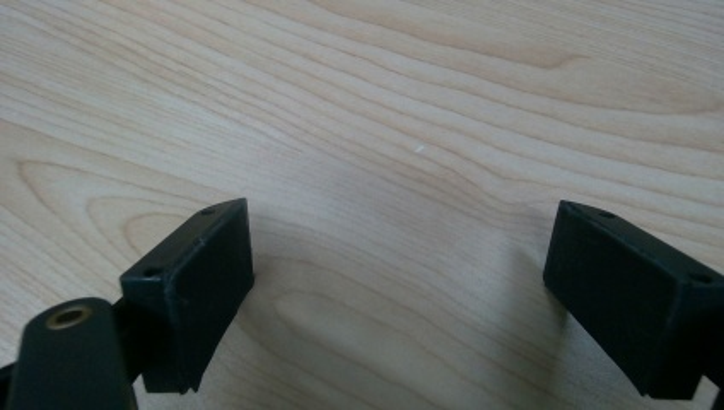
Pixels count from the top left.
Q1. More than 100 mm between the camera and the spot at pixel [692, 383]?
Options: Yes | No
A1. No

Q2. What's the z-distance of the spot at pixel [673, 190] from the camera?
Options: 113 mm | 37 mm | 21 mm | 65 mm
A2. 113 mm

Q3. Of the spot at pixel [427, 105] and the spot at pixel [415, 371], which lies nearer to the camera?
Options: the spot at pixel [415, 371] | the spot at pixel [427, 105]
A3. the spot at pixel [415, 371]

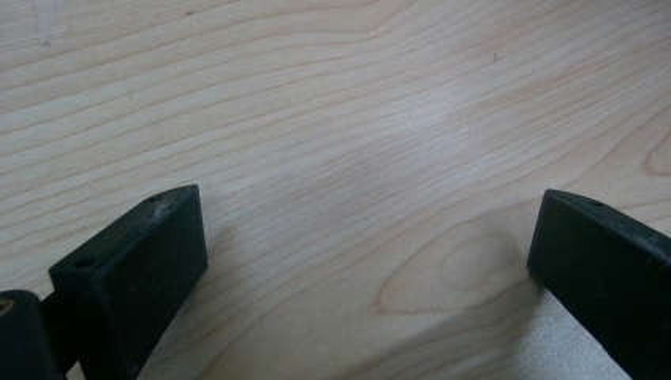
Q4. More than 220 mm between the camera and the spot at pixel [344, 344]?
Options: Yes | No
A4. No

Q5. What's the z-distance of the spot at pixel [72, 143] from the camera?
Options: 213 mm | 32 mm | 60 mm | 113 mm
A5. 113 mm

Q6. Of the spot at pixel [483, 235] and the spot at pixel [350, 64], which lies nearer to the camera?
Options: the spot at pixel [350, 64] | the spot at pixel [483, 235]
A6. the spot at pixel [483, 235]

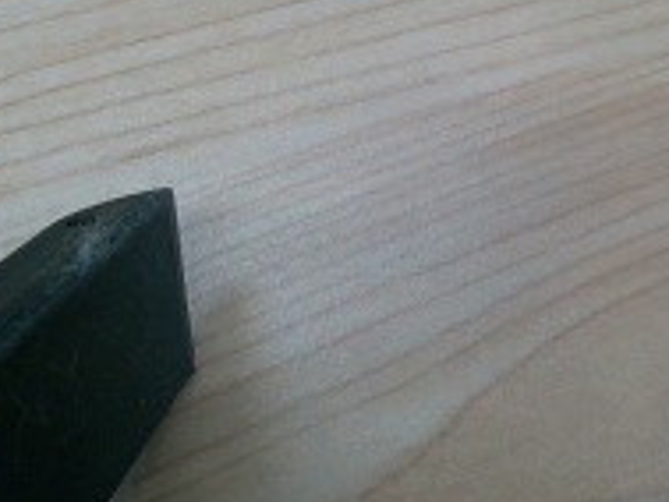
Q7. More than 240 mm between the camera and the spot at pixel [284, 224]?
Options: No | Yes
A7. No

Q8. What's the z-distance of the spot at pixel [136, 436] from the camera?
Options: 21 mm | 85 mm | 53 mm | 33 mm
A8. 85 mm

Q9. Of the spot at pixel [40, 422] and the spot at pixel [348, 316], which lies nearer to the camera?
Options: the spot at pixel [40, 422] | the spot at pixel [348, 316]
A9. the spot at pixel [40, 422]

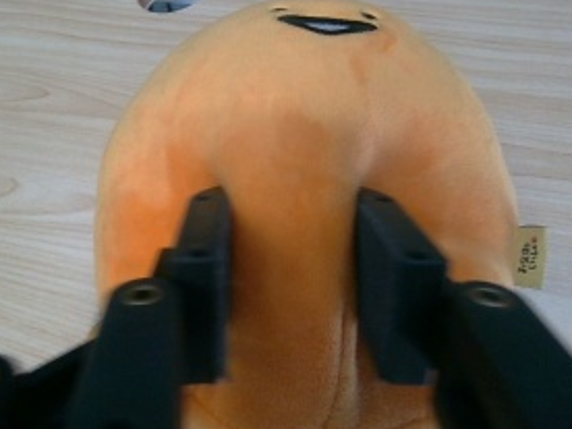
Q10. More than 200 mm between the camera and the spot at pixel [405, 357]?
Options: No | Yes
A10. No

Q11. What's the z-distance of the spot at pixel [411, 183] from the camera?
Options: 224 mm | 105 mm | 476 mm
A11. 105 mm

Q12. Of the spot at pixel [125, 88] and the spot at pixel [297, 384], which lies nearer to the camera?
Options: the spot at pixel [297, 384] | the spot at pixel [125, 88]
A12. the spot at pixel [297, 384]

